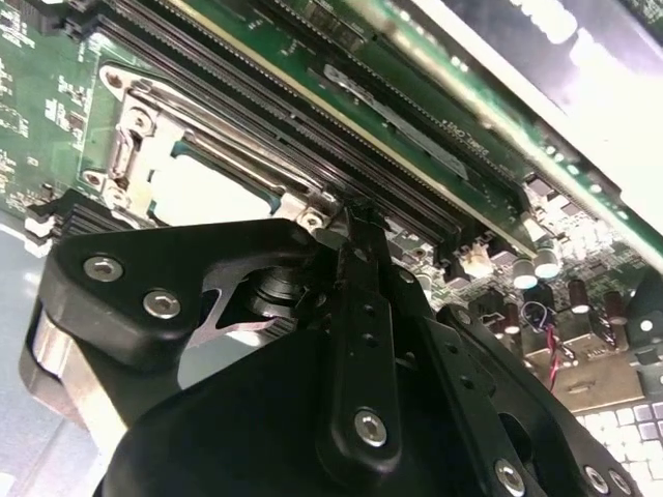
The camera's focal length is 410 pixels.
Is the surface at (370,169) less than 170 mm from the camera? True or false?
true
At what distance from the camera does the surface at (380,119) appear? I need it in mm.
Close to 99 mm.
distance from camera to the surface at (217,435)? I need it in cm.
5.8 cm, roughly.
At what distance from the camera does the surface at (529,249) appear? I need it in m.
0.113 m from the camera.
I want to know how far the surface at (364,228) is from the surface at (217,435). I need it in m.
~0.087 m
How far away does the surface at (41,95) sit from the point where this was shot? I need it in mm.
Somewhere near 145 mm.
